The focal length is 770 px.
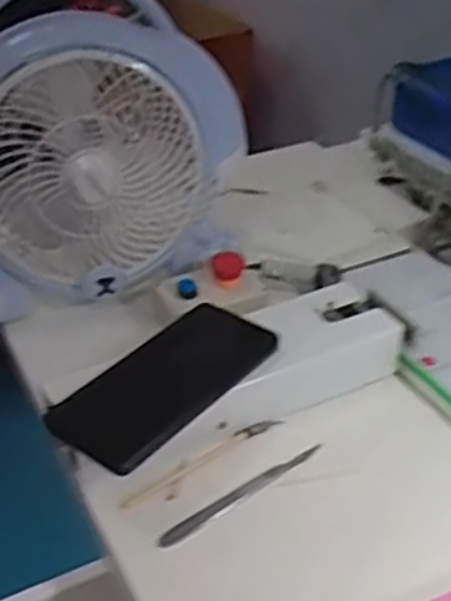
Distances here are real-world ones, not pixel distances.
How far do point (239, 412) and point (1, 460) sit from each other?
1207 millimetres

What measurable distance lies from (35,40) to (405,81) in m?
0.536

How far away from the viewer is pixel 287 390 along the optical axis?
54.5 centimetres

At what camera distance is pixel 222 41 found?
160.2 cm

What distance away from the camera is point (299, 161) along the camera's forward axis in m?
0.922

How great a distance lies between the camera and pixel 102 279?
25.54 inches

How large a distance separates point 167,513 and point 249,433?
0.089 m

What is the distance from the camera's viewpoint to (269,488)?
0.505 metres

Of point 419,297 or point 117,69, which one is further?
point 419,297

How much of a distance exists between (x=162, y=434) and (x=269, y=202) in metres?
0.446

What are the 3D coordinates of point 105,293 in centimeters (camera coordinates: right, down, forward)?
(-10.4, -0.6, 66.1)

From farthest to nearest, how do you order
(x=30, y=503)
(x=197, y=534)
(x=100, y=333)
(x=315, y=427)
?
(x=30, y=503)
(x=100, y=333)
(x=315, y=427)
(x=197, y=534)

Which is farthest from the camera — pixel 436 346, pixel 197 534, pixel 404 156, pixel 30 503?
pixel 30 503

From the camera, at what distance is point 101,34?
0.576 m

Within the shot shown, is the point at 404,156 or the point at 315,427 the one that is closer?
the point at 315,427

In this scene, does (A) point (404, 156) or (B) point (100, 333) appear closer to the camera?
(B) point (100, 333)

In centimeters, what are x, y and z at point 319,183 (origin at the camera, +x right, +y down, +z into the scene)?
(10.8, -13.4, 90.8)

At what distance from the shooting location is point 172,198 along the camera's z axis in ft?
2.108

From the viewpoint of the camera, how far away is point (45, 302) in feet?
2.147

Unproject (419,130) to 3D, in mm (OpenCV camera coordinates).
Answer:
(242, -212, 993)

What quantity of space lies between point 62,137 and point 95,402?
0.212 m

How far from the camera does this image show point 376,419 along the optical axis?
550mm

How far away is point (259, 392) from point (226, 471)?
2.34 inches
